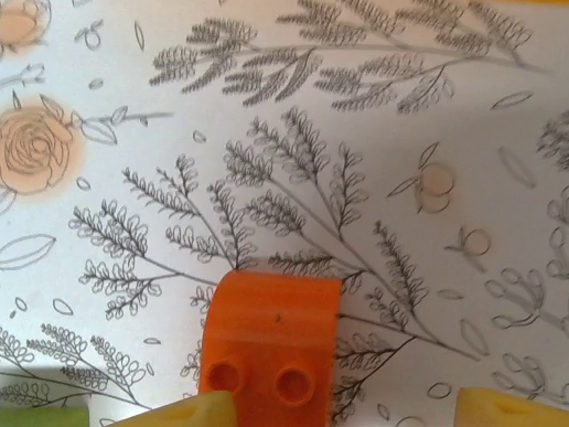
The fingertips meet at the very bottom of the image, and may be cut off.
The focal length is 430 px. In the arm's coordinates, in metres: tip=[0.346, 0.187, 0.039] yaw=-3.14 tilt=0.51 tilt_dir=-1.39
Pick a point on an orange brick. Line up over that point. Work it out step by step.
Orange brick: at (271, 379)
Spot straight below the gripper: (354, 380)
Error right in the picture ≈ -0.018 m
Error up in the picture ≈ 0.005 m
Picture right, in the arm's axes = (cos(yaw), sin(yaw)) = (cos(-3.14), sin(-3.14)) = (-1.000, -0.002)
Picture up, in the arm's axes = (-sin(yaw), cos(yaw)) = (0.002, -1.000)
Move = error right × picture right + error up × picture up = -0.018 × (-1.000, -0.002) + 0.005 × (0.002, -1.000) = (0.018, -0.005) m
Goal = tip + move = (0.346, 0.187) + (0.018, -0.005) = (0.364, 0.182) m
Length of the move = √(0.018² + (-0.005)²) = 0.019 m
Lined up already (within 0.02 m)? 0.019 < 0.02, so yes
